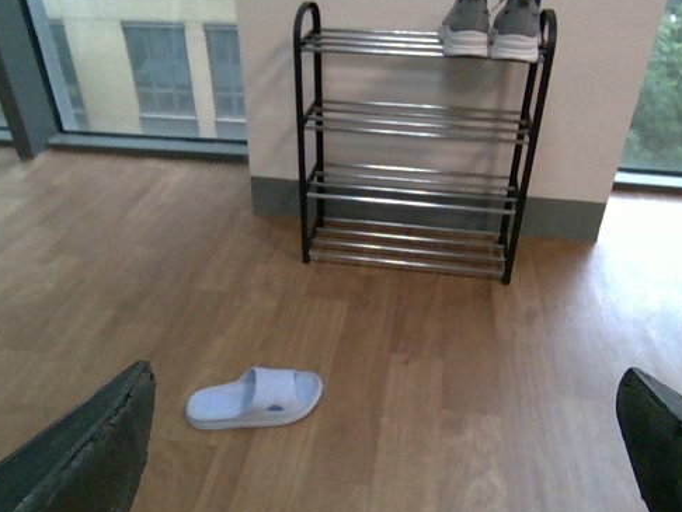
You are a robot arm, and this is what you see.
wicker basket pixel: wicker basket not found
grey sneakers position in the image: (467,24)
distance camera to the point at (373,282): 121.2cm
